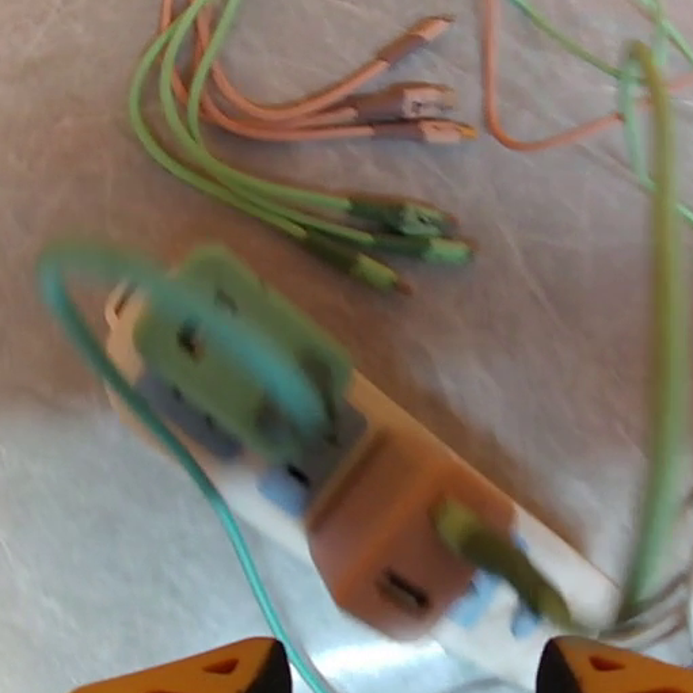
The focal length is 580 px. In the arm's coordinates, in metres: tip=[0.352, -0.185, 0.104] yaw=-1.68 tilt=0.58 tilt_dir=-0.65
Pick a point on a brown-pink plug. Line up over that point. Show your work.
Brown-pink plug: pixel (383, 537)
Where the gripper would land: (383, 606)
Error right in the picture ≈ 0.000 m
Error up in the picture ≈ 0.015 m
Picture right, in the arm's axes = (cos(yaw), sin(yaw)) = (cos(-1.68), sin(-1.68)) = (-0.109, -0.994)
Picture up, in the arm's axes = (-sin(yaw), cos(yaw)) = (0.994, -0.109)
Move = error right * picture right + error up * picture up = 0.000 * (-0.109, -0.994) + 0.015 * (0.994, -0.109) = (0.015, -0.002) m
Target = tip + move = (0.352, -0.185) + (0.015, -0.002) = (0.367, -0.187) m
Distance to move = sqrt(0.015^2 + (-0.002)^2) = 0.015 m
Already lined up (within 0.02 m)? 0.015 < 0.02, so yes
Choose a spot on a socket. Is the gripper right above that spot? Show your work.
Socket: pixel (266, 506)
Where the gripper would land: (383, 606)
Error right in the picture ≈ -0.018 m
Error up in the picture ≈ 0.012 m
Picture right, in the arm's axes = (cos(yaw), sin(yaw)) = (cos(-1.68), sin(-1.68)) = (-0.109, -0.994)
Picture up, in the arm's axes = (-sin(yaw), cos(yaw)) = (0.994, -0.109)
Move = error right * picture right + error up * picture up = -0.018 * (-0.109, -0.994) + 0.012 * (0.994, -0.109) = (0.014, 0.017) m
Target = tip + move = (0.352, -0.185) + (0.014, 0.017) = (0.366, -0.168) m
Distance to move = sqrt(0.014^2 + 0.017^2) = 0.022 m
Lined up (within 0.02 m)? 0.022 >= 0.02, so no
